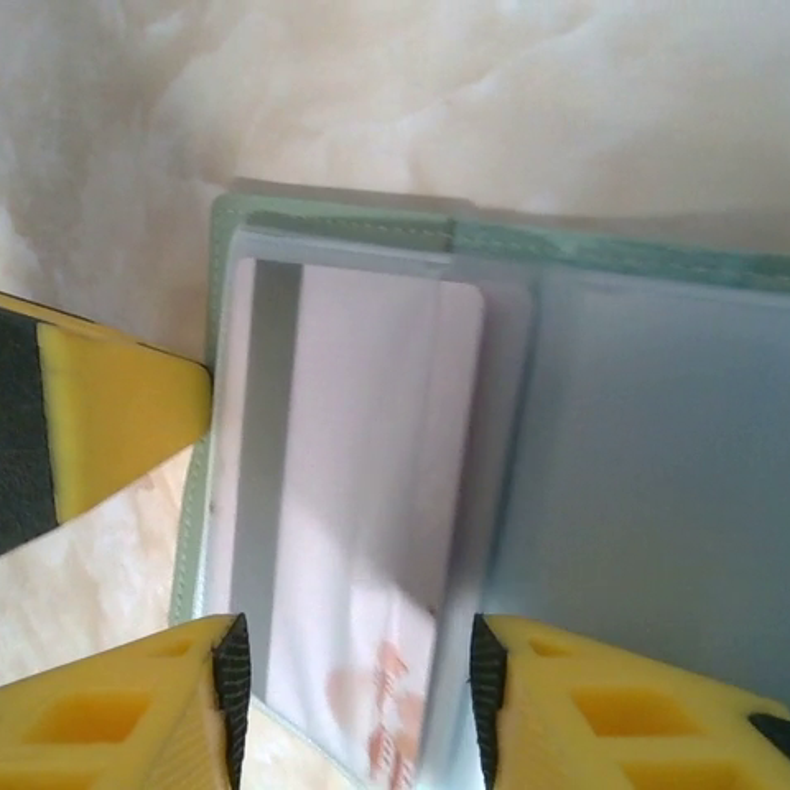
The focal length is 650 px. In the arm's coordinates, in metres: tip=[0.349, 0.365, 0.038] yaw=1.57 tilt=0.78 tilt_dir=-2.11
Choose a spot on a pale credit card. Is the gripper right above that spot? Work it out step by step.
Pale credit card: at (367, 478)
Going straight down, the gripper lands at: (430, 608)
Offset right in the picture: about -0.011 m
Offset up in the picture: about 0.021 m
Picture right, in the arm's axes = (cos(yaw), sin(yaw)) = (cos(1.57), sin(1.57)) = (0.001, 1.000)
Picture up, in the arm's axes = (-sin(yaw), cos(yaw)) = (-1.000, 0.001)
Move = offset right * picture right + offset up * picture up = -0.011 * (0.001, 1.000) + 0.021 * (-1.000, 0.001) = (-0.021, -0.011) m
Target = tip + move = (0.349, 0.365) + (-0.021, -0.011) = (0.328, 0.354) m
Distance to move = sqrt((-0.021)^2 + (-0.011)^2) = 0.024 m
Lined up (within 0.02 m)? 0.024 >= 0.02, so no
